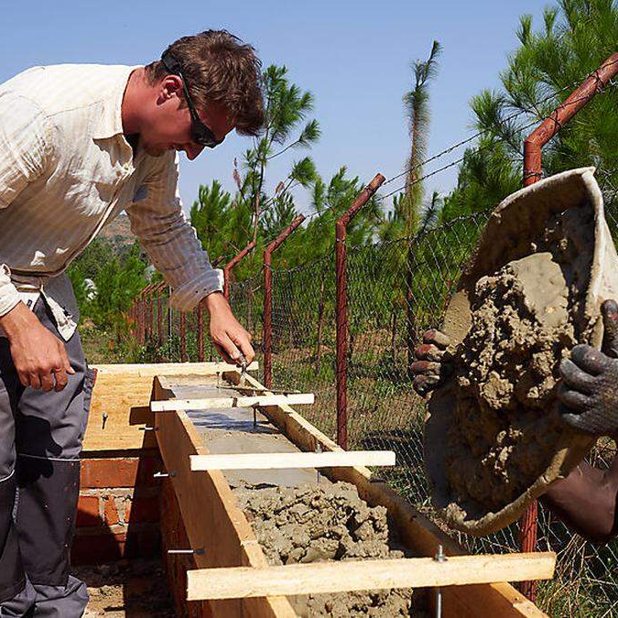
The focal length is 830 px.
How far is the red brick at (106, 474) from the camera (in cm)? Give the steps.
Opposite edges: (82, 472), (137, 472)
Actual size ≈ 32.9 cm
Size in the image = 137 − 82 = 55 px
Depth = focal length × actual size / size in the image = 830 × 32.9 / 55 = 496.5 cm
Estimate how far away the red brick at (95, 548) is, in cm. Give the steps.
Opposite edges: (71, 551), (125, 545)
Actual size ≈ 32.5 cm
Size in the image = √((125 − 71)² + (551 − 545)²) = 54 px
Depth = focal length × actual size / size in the image = 830 × 32.5 / 54 = 499.5 cm
